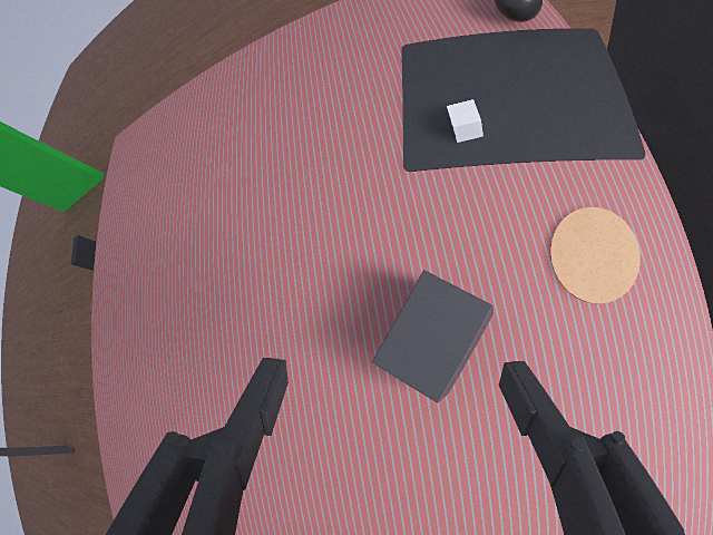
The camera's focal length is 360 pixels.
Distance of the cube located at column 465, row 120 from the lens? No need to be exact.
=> 36 cm
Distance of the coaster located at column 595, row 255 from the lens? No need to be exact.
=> 31 cm
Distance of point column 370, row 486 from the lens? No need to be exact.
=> 34 cm
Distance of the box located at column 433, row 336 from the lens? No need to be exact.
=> 29 cm
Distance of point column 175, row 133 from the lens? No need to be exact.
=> 62 cm
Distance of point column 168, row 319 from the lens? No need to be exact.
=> 51 cm
